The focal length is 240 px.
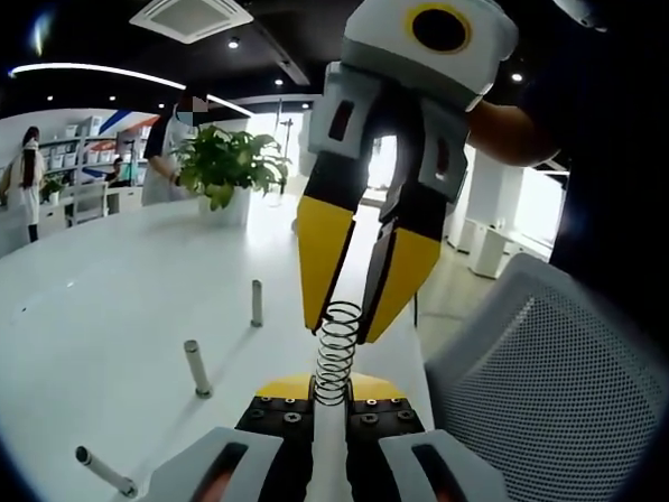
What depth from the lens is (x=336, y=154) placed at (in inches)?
3.59

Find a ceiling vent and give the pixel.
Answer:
(194, 11)

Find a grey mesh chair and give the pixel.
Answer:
(551,401)

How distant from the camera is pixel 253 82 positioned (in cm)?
381.9

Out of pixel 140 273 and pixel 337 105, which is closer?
pixel 337 105

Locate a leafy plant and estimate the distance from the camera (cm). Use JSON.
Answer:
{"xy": [228, 160], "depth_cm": 60.3}

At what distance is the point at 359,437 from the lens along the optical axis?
0.06m

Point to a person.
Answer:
(30, 172)

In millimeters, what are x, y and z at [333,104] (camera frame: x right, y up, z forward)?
(-1, 68, 96)

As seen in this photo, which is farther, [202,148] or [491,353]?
[202,148]

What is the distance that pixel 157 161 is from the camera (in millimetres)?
924

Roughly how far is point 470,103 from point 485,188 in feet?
16.60

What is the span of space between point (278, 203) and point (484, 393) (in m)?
1.28

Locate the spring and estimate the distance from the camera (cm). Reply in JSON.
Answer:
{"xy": [337, 354], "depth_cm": 9.1}

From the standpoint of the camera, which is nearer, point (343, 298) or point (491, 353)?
point (491, 353)

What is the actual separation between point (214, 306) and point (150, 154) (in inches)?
46.59

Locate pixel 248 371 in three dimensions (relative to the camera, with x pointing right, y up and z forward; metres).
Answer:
(-0.082, -0.113, 0.193)

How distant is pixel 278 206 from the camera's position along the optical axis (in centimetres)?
116.3

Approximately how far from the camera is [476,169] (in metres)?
4.00

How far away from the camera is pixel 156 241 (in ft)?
1.58

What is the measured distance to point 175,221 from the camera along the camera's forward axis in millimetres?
693

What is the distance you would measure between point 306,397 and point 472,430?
0.17 meters
